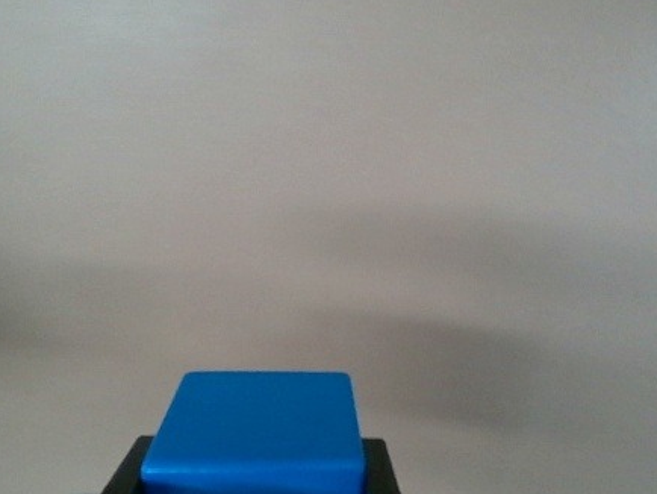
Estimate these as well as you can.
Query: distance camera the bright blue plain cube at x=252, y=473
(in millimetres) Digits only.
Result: 125
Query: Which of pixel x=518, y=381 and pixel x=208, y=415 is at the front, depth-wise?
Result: pixel x=208, y=415
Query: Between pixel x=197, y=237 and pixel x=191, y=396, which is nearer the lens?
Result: pixel x=191, y=396
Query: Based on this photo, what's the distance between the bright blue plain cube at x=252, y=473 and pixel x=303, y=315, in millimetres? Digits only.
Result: 233
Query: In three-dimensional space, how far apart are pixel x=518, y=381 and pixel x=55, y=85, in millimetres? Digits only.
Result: 326
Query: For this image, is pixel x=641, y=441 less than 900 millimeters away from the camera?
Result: Yes
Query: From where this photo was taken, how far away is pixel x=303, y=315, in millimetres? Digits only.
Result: 357
